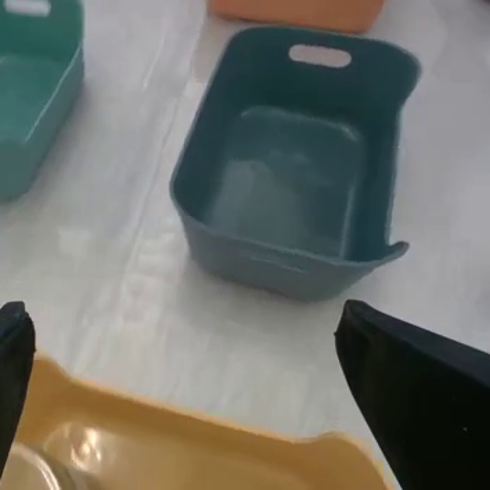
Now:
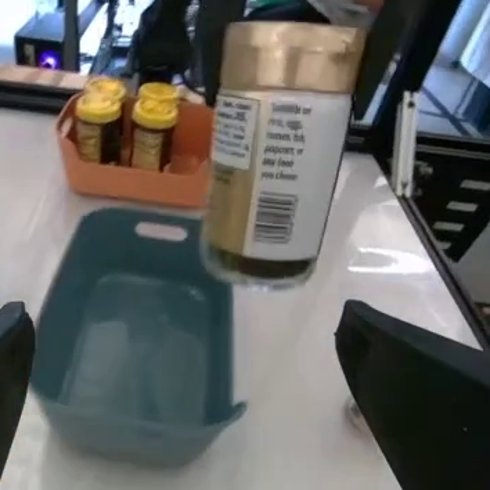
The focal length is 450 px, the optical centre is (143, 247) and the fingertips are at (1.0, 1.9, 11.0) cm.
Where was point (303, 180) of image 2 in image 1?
out of view
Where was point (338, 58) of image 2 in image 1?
out of view
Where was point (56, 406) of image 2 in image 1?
[197, 225]
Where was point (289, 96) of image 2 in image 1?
out of view
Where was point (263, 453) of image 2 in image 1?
[412, 299]
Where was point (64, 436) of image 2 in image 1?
[200, 257]
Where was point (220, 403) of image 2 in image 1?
[370, 244]
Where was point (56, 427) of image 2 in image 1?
[193, 246]
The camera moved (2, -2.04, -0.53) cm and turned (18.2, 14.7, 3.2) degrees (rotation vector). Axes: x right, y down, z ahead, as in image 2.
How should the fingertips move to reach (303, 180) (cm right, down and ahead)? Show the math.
Match in image 1: out of view, so can't triangulate
Depth ≈ 18.8 cm
Right of the camera = (x − centre x) × depth ÷ focal length = (303 − 143) × 18.8 ÷ 450 = 6.7 cm
Down from the camera = (y − centre y) × depth ÷ focal length = (180 − 247) × 18.8 ÷ 450 = -2.8 cm
From the fingertips = (right, down, depth) − fingertips = (6.7, -2.8, 18.8) − (1.0, 1.9, 11.0) = (5.7, -4.7, 7.8) cm
Between the fingers? no
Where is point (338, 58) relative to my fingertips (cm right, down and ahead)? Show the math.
Match in image 1: out of view, so can't triangulate
Depth ≈ 16.8 cm
Right of the camera = (x − centre x) × depth ÷ focal length = (338 − 143) × 16.8 ÷ 450 = 7.3 cm
Down from the camera = (y − centre y) × depth ÷ focal length = (58 − 247) × 16.8 ÷ 450 = -7.1 cm
From the fingertips = (right, down, depth) − fingertips = (7.3, -7.1, 16.8) − (1.0, 1.9, 11.0) = (6.3, -9.0, 5.8) cm
Between the fingers? no
